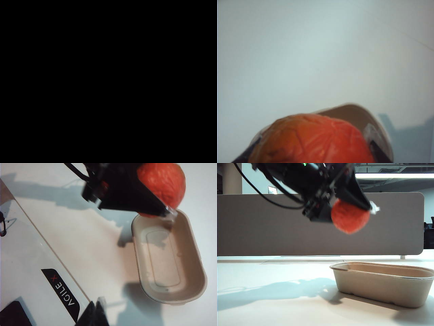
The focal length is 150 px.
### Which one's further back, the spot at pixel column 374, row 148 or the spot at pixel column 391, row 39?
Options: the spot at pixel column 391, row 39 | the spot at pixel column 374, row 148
the spot at pixel column 391, row 39

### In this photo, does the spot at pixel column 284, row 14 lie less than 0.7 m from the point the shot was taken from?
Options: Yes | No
Yes

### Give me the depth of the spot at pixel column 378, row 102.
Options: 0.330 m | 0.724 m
0.330 m

